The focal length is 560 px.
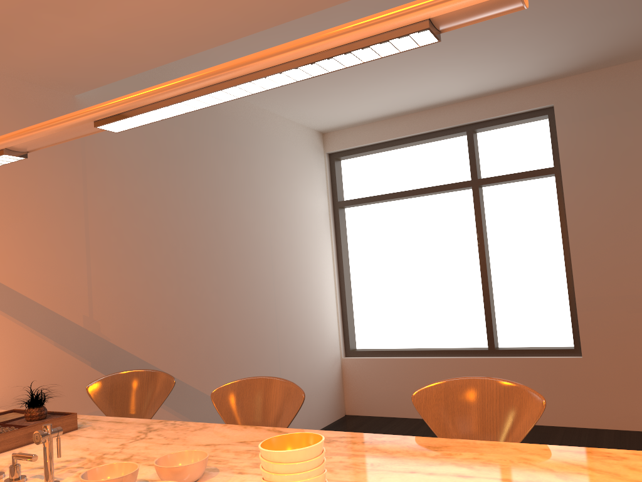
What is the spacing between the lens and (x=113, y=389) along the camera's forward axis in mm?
2625

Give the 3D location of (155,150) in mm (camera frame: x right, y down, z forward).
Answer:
(-1126, -613, 3789)

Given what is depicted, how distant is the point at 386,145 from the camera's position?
18.9 ft

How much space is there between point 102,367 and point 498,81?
3.84 m

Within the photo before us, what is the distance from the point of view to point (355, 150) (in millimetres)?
5928

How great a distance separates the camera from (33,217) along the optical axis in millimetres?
2947

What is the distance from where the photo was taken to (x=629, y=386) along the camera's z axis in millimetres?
4528

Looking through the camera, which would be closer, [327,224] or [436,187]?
[436,187]

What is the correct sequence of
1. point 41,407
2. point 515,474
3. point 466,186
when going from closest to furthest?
point 515,474 → point 41,407 → point 466,186

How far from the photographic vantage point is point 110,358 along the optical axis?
3281 mm

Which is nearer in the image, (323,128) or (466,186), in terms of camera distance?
(466,186)

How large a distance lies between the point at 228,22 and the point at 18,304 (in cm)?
175

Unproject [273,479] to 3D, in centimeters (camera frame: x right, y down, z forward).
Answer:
(-10, 47, 111)

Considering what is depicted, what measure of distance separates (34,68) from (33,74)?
0.31 ft

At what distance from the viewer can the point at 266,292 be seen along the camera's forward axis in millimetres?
4769

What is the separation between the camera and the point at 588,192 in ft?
15.5

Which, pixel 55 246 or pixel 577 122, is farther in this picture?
pixel 577 122

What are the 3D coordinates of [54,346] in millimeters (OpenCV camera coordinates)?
(-1426, 563, 2979)

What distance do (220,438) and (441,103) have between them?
426 cm

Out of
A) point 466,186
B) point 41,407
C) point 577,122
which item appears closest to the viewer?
point 41,407

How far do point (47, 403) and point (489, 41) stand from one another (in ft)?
11.9

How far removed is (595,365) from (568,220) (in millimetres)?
1237

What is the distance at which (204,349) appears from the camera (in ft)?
13.1
